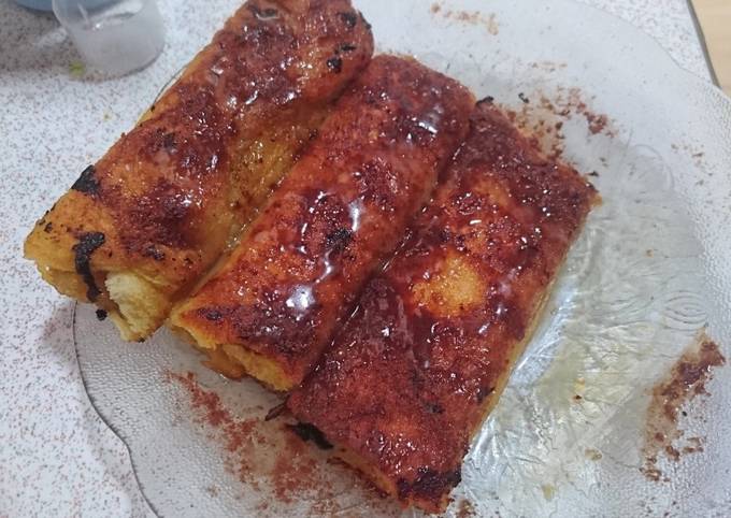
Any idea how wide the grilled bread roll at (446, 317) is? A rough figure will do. about 5 centimetres
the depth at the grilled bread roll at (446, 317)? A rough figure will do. about 31 centimetres
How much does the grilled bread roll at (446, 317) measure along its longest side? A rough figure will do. about 10 centimetres
